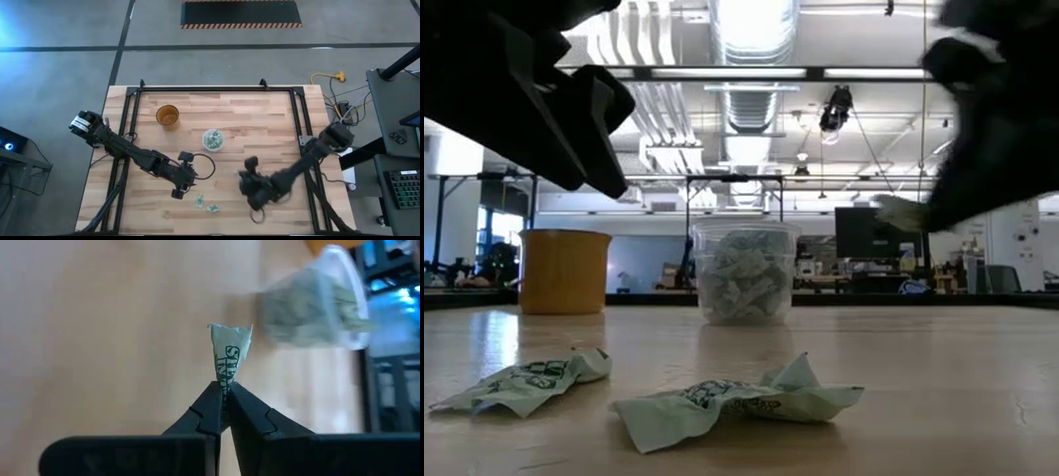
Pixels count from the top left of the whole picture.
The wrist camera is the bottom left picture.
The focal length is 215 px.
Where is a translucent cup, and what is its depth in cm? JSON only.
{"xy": [315, 299], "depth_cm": 19.2}
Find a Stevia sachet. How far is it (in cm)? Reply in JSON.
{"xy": [230, 355], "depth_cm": 10.6}
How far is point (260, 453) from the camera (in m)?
0.061
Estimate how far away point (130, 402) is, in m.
0.146
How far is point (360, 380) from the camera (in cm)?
46.4
